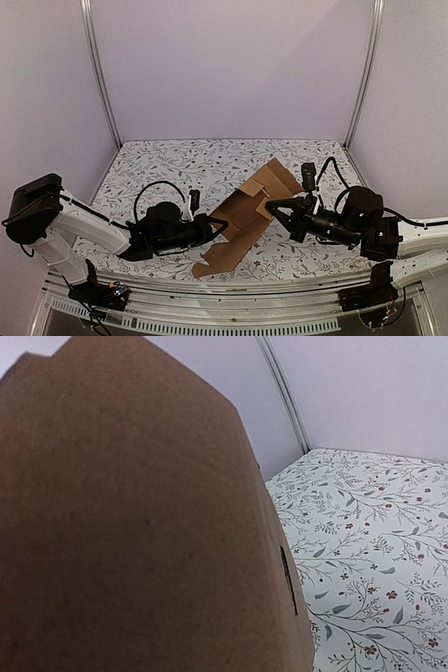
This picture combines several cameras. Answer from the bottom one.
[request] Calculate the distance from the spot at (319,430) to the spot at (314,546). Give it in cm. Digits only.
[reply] 52.7
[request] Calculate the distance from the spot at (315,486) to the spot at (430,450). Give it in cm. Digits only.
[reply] 34.9
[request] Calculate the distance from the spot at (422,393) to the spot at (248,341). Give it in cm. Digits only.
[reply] 58.6
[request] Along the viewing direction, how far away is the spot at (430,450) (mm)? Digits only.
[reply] 510
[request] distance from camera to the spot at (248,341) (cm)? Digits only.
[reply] 76.3
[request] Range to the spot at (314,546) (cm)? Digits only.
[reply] 49.0
